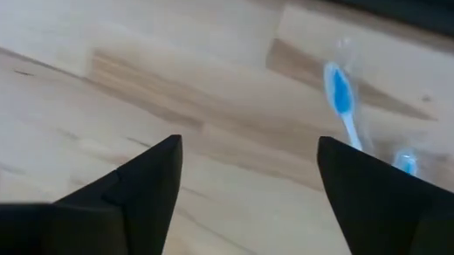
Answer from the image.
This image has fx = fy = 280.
The forward distance from the fingertips along the approach axis to the blue-and-white toothbrush @ (340, 97) is 68mm.
Relative to the jaws, the side-to-side position of the blue-and-white toothbrush @ (340, 97) is 62mm to the right.
